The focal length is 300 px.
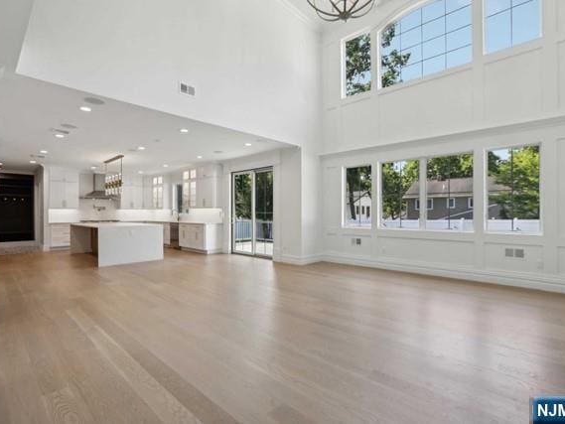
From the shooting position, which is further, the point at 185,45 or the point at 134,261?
the point at 134,261

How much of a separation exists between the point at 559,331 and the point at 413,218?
3146 millimetres

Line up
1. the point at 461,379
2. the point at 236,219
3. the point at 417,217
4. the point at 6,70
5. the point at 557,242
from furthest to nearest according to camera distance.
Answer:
the point at 236,219, the point at 417,217, the point at 557,242, the point at 6,70, the point at 461,379

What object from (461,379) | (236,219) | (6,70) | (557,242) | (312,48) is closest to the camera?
(461,379)

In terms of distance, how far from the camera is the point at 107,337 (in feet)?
9.12

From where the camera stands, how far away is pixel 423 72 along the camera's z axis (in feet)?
19.4

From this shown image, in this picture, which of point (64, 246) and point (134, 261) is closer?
point (134, 261)

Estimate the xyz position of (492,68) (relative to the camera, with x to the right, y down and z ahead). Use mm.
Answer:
(3458, -2381, 5084)

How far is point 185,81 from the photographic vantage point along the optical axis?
15.3 feet

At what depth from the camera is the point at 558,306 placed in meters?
3.82

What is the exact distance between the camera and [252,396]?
6.28ft

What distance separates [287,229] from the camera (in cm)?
709

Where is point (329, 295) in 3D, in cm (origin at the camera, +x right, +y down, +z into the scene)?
(65, 118, 429)

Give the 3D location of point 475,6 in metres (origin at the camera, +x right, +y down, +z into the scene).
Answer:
(3.32, -3.55, 5.30)

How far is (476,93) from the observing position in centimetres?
521

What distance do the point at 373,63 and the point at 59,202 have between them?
397 inches

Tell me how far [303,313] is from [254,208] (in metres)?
4.96

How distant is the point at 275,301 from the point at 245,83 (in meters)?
3.96

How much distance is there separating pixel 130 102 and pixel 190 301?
2.80 m

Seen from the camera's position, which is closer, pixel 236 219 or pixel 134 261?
pixel 134 261

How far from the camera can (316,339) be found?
279 cm

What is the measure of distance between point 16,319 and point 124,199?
8910 mm

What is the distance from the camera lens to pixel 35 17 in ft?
10.8
